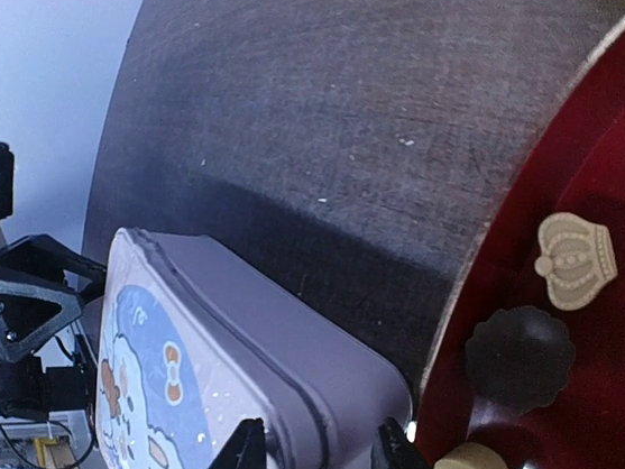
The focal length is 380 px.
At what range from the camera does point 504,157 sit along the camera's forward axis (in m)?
0.11

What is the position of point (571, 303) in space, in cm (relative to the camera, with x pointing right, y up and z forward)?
(6.6, -1.8, 8.0)

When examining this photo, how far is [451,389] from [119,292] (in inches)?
6.59

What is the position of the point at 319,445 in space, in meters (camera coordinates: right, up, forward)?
(0.002, -0.056, 0.091)

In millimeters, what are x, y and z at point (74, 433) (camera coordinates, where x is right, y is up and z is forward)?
(-460, -386, 567)

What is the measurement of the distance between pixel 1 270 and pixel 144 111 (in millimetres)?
238

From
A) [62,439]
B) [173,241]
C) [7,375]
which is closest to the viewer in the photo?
[173,241]

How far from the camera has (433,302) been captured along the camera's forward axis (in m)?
0.13

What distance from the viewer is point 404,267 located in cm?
13.8

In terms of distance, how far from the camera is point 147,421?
0.14 meters

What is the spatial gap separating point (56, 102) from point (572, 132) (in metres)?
0.65

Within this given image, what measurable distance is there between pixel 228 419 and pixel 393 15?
17.2 cm

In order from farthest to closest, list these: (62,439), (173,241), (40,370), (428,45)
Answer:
(62,439), (40,370), (173,241), (428,45)

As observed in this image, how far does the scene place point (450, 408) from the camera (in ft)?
0.34

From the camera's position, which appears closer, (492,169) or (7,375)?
(492,169)

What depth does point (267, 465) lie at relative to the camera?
0.288 feet

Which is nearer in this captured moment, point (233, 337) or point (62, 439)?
point (233, 337)

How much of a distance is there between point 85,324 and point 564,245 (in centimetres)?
58.2

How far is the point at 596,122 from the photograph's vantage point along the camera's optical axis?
8.2 cm

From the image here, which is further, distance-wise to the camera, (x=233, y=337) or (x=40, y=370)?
(x=40, y=370)

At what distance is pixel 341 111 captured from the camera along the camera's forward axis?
0.17 m

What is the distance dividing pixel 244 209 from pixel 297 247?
0.167ft

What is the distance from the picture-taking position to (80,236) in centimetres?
56.6
